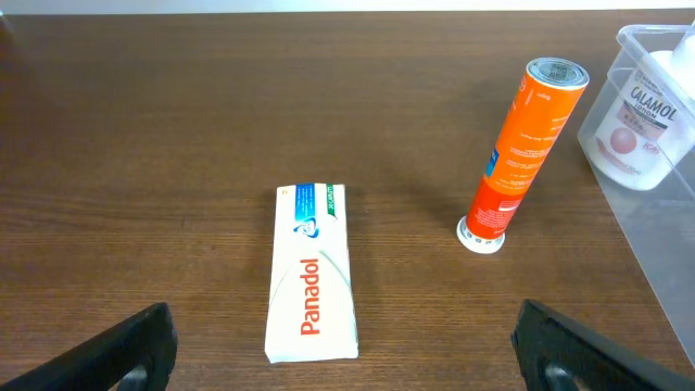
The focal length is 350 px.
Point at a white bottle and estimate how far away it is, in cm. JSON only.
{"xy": [643, 141], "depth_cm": 26.6}
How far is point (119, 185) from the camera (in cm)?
30.9
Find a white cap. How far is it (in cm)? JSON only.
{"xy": [483, 246], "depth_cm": 25.8}
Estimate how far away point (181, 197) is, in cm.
29.9
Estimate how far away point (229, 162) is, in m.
0.33
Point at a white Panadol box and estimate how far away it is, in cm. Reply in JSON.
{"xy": [312, 324], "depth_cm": 19.9}
